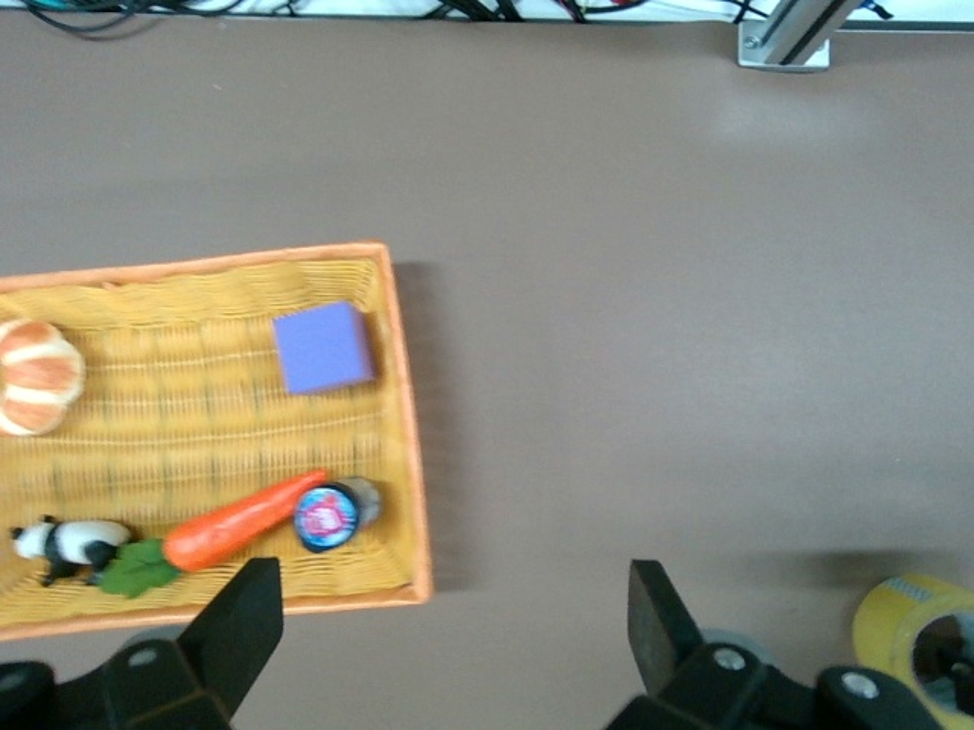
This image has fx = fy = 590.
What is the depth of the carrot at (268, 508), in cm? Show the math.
Actual size ~ 13.8 cm
Edges: (168, 559), (325, 480)
Size in the image = sqrt((325 - 168)**2 + (559 - 480)**2) = 176 px
Depth = focal length * actual size / size in the image = 590 * 13.8 / 176 = 46.3 cm
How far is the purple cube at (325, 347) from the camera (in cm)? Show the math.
Actual size ~ 7.0 cm
Edges: (278, 356), (368, 339)
Size in the image = sqrt((368 - 278)**2 + (356 - 339)**2) = 92 px
Depth = focal length * actual size / size in the image = 590 * 7.0 / 92 = 44.9 cm
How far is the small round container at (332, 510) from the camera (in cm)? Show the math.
Actual size ~ 4.3 cm
Edges: (328, 484), (346, 541)
Size in the image = sqrt((346 - 328)**2 + (541 - 484)**2) = 60 px
Depth = focal length * actual size / size in the image = 590 * 4.3 / 60 = 42.3 cm
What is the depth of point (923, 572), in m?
0.50
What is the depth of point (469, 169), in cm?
53.1
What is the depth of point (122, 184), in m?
0.54
